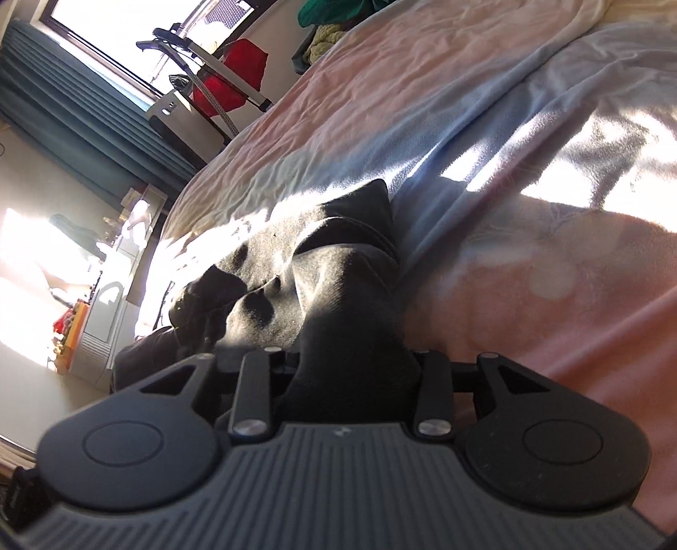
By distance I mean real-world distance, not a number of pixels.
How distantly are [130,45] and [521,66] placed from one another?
225.9 cm

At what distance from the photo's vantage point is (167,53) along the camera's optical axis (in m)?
0.912

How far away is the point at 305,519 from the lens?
3.4cm

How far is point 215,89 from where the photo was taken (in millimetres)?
1145

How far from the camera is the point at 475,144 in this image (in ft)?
0.686

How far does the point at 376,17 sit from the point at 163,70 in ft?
5.965

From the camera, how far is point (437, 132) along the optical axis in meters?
0.252

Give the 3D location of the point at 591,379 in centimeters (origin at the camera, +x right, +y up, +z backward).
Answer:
(10.1, -4.8, -9.2)

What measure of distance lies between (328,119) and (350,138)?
0.343 ft

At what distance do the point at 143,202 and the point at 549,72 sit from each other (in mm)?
1959

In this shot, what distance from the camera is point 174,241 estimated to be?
627 mm

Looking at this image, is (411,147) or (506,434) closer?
(506,434)

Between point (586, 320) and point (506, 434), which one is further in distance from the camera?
point (586, 320)

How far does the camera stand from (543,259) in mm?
139

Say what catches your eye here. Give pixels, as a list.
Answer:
- jeans (334,296)

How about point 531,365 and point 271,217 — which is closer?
point 531,365

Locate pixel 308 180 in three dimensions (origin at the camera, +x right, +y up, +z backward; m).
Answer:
(-0.041, 0.095, -0.358)

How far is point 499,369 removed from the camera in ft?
0.266
